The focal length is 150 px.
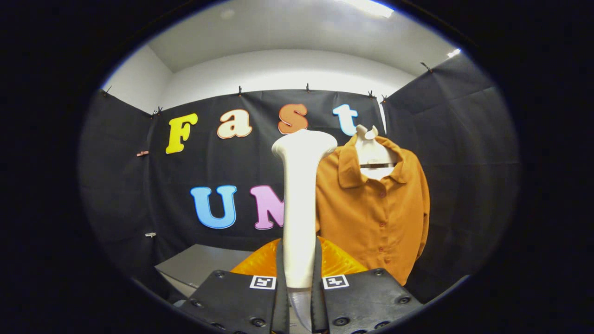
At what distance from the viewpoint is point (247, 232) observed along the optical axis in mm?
854

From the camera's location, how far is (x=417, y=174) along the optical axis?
1.304 ft

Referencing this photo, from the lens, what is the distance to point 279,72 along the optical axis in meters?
0.983

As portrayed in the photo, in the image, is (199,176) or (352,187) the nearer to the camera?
(352,187)

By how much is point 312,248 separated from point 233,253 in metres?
0.572

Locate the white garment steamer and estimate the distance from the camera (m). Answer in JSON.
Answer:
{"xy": [299, 209], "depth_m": 0.124}

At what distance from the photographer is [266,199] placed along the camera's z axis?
89.0 cm

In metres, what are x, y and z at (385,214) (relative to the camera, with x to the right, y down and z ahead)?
(0.246, 0.135, 0.375)

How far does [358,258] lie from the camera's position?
14.24 inches

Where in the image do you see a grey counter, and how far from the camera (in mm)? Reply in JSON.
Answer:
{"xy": [199, 264], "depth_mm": 360}

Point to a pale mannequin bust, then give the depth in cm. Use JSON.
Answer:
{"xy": [373, 155], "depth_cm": 40.7}

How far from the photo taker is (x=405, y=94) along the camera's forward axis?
0.763m

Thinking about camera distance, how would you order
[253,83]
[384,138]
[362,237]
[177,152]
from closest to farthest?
[362,237], [384,138], [177,152], [253,83]

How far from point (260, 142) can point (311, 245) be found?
0.887 metres

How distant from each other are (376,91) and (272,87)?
3.137ft

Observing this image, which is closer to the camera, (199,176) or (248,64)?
(199,176)

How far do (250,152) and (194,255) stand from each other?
72.4cm

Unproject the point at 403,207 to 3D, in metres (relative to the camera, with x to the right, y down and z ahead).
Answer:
(0.315, 0.119, 0.377)

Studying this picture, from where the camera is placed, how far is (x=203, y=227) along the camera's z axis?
803 millimetres

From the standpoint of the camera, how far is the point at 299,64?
1018 mm
